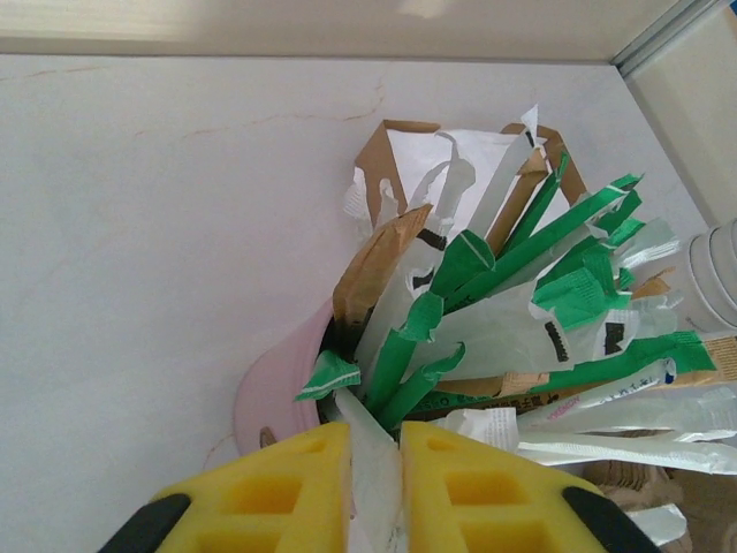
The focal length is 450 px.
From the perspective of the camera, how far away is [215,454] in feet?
0.892

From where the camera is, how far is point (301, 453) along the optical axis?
0.077 meters

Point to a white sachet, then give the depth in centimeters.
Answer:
[370,490], 10.3 centimeters

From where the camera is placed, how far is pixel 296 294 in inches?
13.02

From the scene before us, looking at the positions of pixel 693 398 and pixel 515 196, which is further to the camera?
pixel 515 196

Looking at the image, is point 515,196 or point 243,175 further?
point 243,175

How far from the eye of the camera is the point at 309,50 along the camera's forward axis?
0.435m

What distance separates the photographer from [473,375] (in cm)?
12.6

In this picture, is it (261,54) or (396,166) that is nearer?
(396,166)

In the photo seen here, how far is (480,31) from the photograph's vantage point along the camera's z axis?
0.516 m

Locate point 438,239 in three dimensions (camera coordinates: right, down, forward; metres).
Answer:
(0.019, -0.010, 0.126)

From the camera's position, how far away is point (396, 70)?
0.464m

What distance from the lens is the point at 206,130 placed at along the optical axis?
34.6 centimetres

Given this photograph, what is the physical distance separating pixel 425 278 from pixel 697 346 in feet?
0.292

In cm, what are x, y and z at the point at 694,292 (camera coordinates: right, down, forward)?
(26.5, 1.3, 36.5)

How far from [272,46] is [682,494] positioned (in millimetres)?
525

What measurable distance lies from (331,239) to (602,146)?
16.84 inches

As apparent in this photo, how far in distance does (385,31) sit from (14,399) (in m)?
0.431
